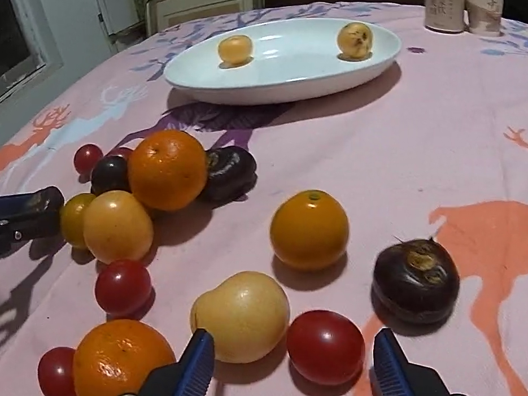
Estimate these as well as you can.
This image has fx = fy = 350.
> After exchanging the two side halves of this picture, would the right half contain the paper cup?
no
> A speaker who always confuses left and right asks for 'the right one' of the red tomato at (324,347) and the lone chestnut in this picture. Which do they actually want, the red tomato at (324,347) or the lone chestnut?
the red tomato
> If a second camera were placed far out along the first camera's view direction, facing back at it, which object would it see as more distant, the red tomato at (324,347) or the paper cup?
the red tomato
> Pushing the lone chestnut from its right side in the image, would it travel toward the middle or the edge of the photo?
the middle
> From the camera's spot, on which side of the paper cup should I tell someone to look for the pale yellow fruit at (240,316), right or left?
left
> If x runs from the photo's left edge rightward, is the red tomato at (324,347)'s x minus the pale yellow fruit at (240,316)'s x negative?
no
